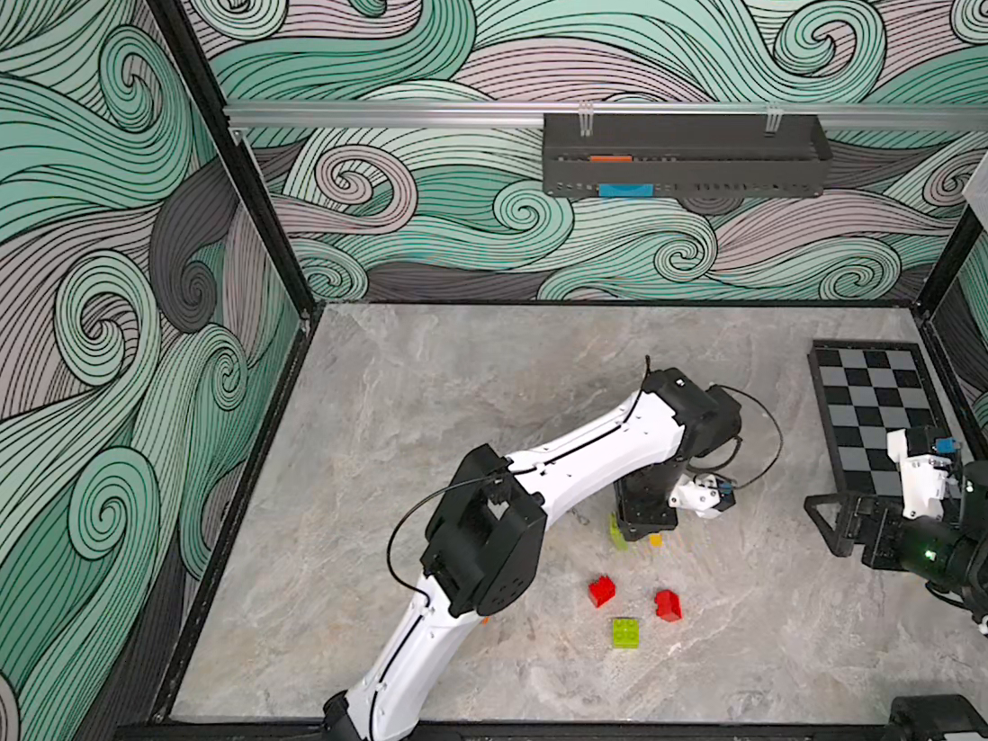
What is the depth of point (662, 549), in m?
0.925
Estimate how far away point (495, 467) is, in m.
0.556
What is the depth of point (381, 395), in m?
1.100
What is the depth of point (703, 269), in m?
1.230
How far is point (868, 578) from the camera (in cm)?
89.7
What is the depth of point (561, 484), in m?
0.561
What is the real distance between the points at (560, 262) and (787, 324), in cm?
43.6
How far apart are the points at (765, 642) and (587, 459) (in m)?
0.445
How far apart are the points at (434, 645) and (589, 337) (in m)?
0.687
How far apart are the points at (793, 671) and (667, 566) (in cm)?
20.1
